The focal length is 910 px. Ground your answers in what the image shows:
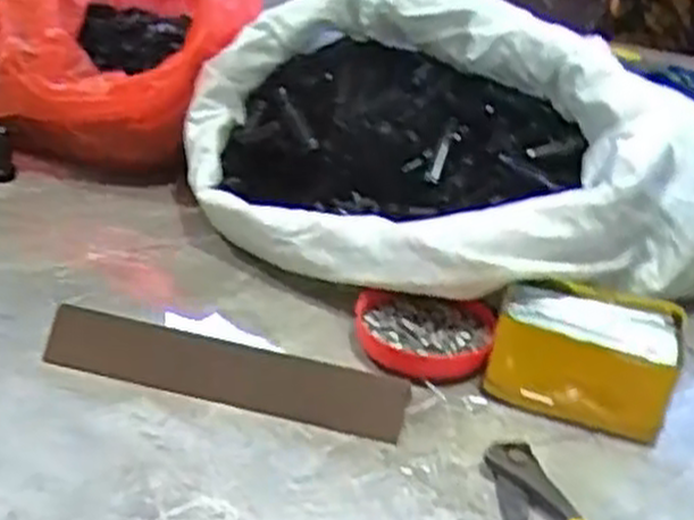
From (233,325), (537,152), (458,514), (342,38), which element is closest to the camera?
(458,514)

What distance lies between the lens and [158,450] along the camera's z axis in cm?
49.2

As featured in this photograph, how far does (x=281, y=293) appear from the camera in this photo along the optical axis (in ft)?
2.154

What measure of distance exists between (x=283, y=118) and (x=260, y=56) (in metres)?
0.058

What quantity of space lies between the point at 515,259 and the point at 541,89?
224mm

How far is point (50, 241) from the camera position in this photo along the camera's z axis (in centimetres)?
69.8

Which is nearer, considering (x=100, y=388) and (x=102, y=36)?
(x=100, y=388)

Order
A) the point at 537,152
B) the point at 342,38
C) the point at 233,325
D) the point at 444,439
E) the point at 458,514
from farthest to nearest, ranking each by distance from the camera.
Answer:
the point at 342,38 → the point at 537,152 → the point at 233,325 → the point at 444,439 → the point at 458,514

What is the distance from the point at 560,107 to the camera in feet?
2.318

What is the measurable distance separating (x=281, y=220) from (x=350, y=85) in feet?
0.822

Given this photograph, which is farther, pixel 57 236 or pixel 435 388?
pixel 57 236

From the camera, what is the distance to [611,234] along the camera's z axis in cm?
56.9

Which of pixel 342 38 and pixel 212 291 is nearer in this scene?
pixel 212 291

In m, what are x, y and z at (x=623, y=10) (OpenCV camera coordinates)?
(0.470, -0.424, 1.541)

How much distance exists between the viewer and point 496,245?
574 mm

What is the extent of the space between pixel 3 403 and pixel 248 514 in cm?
16.0

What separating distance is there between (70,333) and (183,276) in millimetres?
135

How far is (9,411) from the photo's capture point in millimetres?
506

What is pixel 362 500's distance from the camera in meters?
0.476

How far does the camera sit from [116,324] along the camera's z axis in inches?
21.62

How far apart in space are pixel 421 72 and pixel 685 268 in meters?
0.285

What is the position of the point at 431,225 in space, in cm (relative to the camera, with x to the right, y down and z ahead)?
(5.5, -2.3, 59.7)

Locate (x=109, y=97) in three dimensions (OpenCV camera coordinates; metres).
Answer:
(-0.193, -0.132, 0.745)
